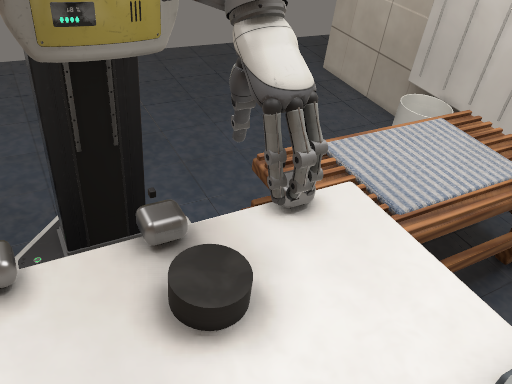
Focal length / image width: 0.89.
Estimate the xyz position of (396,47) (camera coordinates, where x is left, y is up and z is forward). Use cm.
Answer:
(-82.6, 85.0, 268.2)

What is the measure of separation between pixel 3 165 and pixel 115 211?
40.95 inches

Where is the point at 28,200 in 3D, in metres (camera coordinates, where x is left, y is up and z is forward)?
(0.924, -0.035, 1.852)

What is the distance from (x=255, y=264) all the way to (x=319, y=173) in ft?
0.423

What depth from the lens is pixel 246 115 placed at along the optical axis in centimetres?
52.1

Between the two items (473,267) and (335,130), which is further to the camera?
(335,130)

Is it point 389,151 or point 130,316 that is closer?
point 130,316

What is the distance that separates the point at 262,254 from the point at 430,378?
21.2 cm

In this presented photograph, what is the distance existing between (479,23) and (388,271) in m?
2.001

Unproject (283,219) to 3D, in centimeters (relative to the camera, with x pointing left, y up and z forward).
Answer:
(-3.5, -3.5, 58.2)

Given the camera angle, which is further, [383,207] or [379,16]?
[379,16]

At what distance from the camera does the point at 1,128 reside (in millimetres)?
2247

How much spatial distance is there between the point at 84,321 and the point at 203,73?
9.012 ft

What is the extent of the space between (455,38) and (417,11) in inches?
14.56

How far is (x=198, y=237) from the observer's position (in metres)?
0.540

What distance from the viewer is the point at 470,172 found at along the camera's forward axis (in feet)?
4.910

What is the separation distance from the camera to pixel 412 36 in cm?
256.3

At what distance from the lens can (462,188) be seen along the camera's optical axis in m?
1.417

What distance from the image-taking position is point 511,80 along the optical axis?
2030 mm

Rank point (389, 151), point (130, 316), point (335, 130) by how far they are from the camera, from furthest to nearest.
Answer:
1. point (335, 130)
2. point (389, 151)
3. point (130, 316)

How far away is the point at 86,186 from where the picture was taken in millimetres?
1191

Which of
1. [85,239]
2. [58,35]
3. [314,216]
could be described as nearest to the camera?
[314,216]

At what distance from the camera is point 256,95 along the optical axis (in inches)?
17.23
